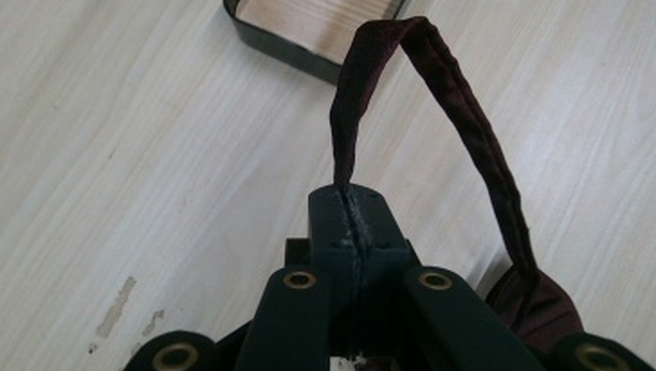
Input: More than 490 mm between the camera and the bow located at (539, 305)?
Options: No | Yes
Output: No
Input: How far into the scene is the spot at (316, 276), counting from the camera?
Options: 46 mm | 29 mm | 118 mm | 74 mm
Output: 74 mm
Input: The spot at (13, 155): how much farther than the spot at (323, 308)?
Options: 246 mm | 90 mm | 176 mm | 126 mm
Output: 176 mm
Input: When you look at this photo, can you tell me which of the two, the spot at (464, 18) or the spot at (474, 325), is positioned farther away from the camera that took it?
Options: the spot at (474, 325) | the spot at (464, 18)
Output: the spot at (464, 18)
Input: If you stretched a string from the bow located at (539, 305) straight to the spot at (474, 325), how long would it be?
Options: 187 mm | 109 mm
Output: 187 mm
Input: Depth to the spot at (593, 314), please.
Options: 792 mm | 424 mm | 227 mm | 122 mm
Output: 227 mm
